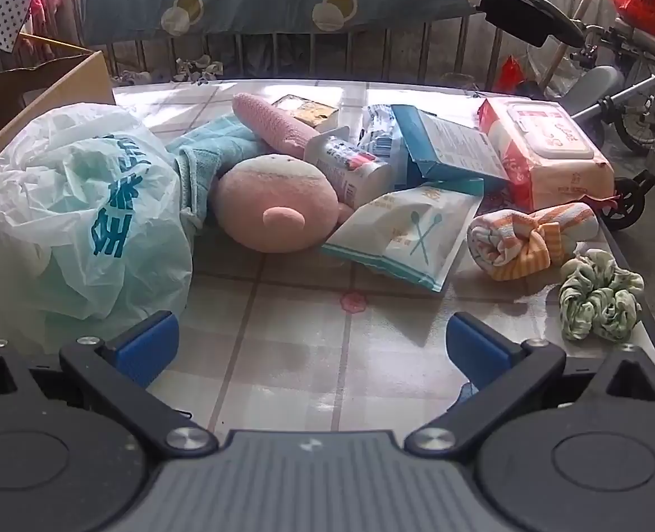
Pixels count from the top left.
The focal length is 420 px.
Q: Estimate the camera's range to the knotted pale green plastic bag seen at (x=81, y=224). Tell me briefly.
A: 20.1 centimetres from the camera.
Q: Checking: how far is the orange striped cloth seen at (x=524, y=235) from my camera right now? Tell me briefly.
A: Roughly 31.8 centimetres.
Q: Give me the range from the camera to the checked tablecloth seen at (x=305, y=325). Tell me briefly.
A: About 30.8 centimetres.
